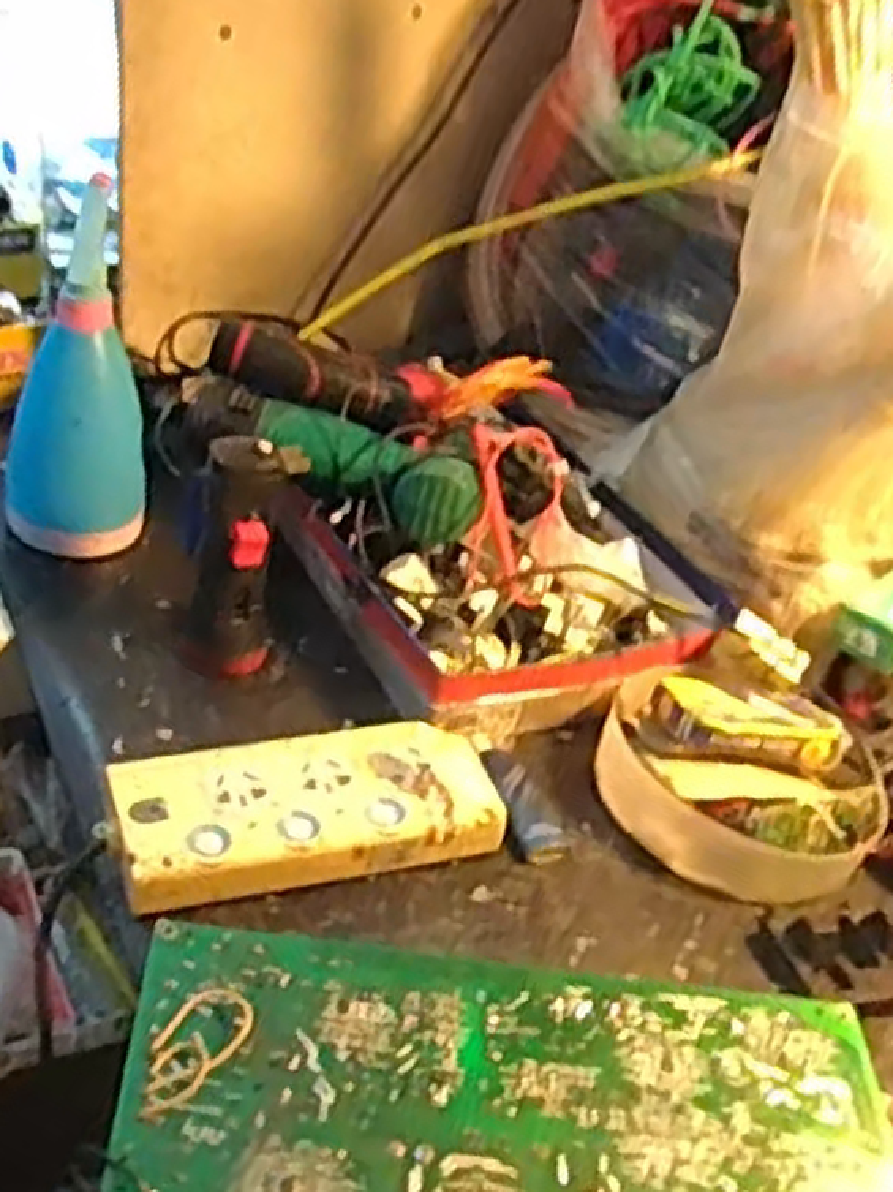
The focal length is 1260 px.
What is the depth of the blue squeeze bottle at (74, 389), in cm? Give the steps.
Edge pixels: (98, 173), (98, 560)
Actual span ≈ 22.4 cm
Apparent span = 560 - 173 = 387 px
Distance from the camera = focal length * actual span / apparent span = 1260 * 22.4 / 387 = 72.9 cm
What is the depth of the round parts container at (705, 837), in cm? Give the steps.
Edge pixels: (597, 738), (864, 861)
Actual span ≈ 14.5 cm
Apparent span = sqrt((864 - 597)^2 + (861 - 738)^2) = 294 px
Distance from the camera = focal length * actual span / apparent span = 1260 * 14.5 / 294 = 62.1 cm
